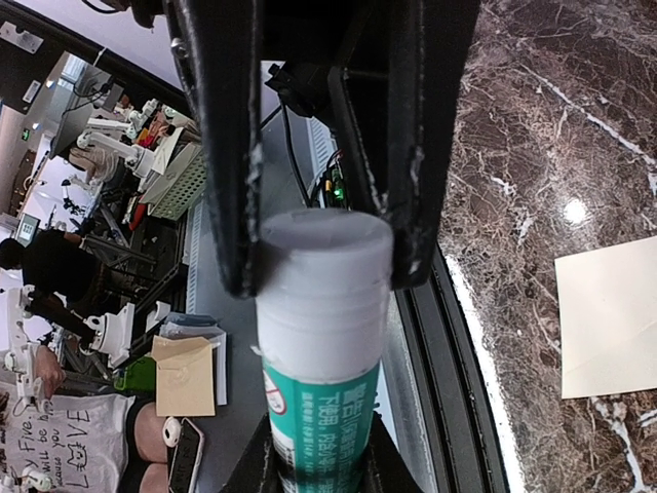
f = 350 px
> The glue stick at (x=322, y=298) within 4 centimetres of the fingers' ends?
no
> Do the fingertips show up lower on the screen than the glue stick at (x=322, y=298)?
yes
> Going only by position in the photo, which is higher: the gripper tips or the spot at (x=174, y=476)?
the gripper tips
